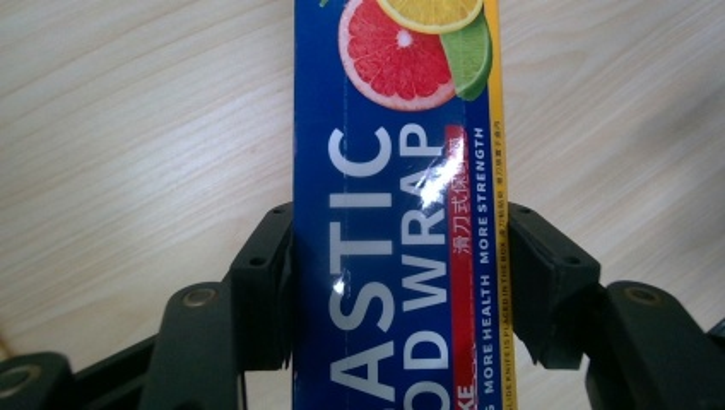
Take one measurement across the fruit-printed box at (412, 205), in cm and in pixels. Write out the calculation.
Real span ≈ 5.0 cm
Edges: (294, 205), (505, 205)
Apparent span = 505 - 294 = 211 px
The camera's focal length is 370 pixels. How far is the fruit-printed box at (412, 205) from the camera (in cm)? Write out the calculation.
Distance = focal length * real span / apparent span = 370 * 5.0 / 211 = 8.8 cm
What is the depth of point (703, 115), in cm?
28.1
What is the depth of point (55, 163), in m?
0.186
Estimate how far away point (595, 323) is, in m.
0.070
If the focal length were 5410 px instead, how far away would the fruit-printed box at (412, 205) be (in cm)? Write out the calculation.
Distance = focal length * real span / apparent span = 5410 * 5.0 / 211 = 128.2 cm
